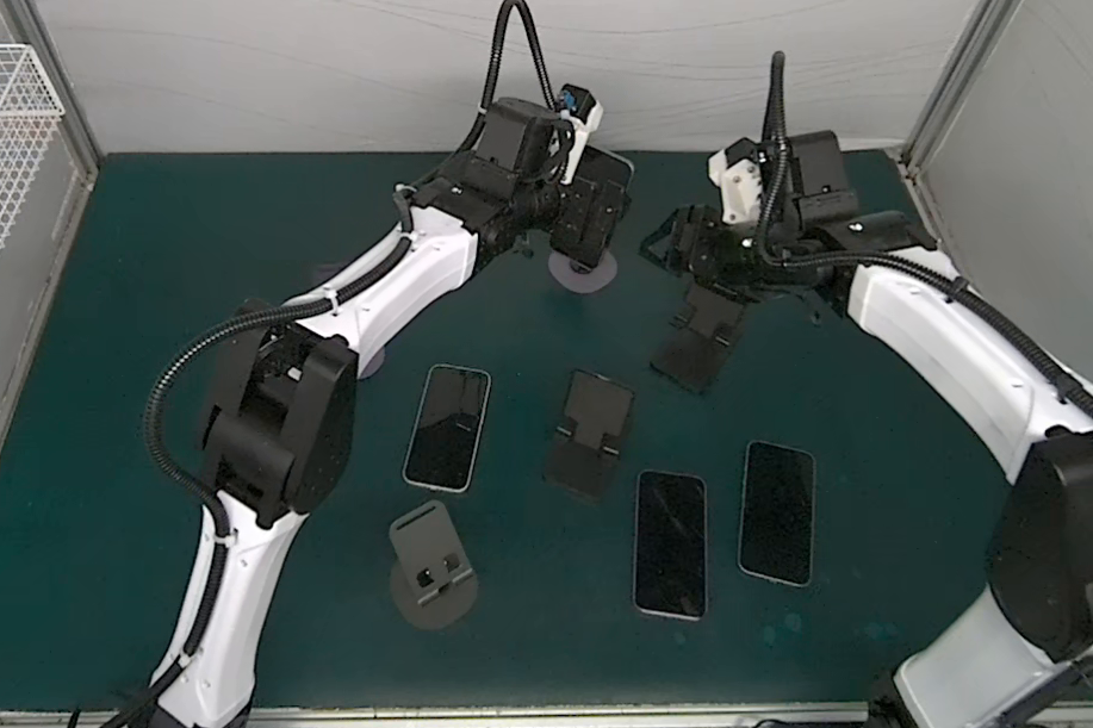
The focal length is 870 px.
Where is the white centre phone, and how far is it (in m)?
(423, 461), 0.934 m
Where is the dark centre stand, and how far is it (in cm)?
(588, 441), 91.5 cm
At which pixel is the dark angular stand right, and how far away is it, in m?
(694, 354), 1.020 m
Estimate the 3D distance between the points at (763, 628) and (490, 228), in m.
0.478
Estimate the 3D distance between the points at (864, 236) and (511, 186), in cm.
28.8
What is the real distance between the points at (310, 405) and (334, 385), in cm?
2.1
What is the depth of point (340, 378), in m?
0.552
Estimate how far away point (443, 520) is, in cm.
81.1
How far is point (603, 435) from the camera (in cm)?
90.3
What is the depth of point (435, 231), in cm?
69.2
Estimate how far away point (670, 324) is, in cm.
101.1
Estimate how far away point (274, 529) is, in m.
0.589
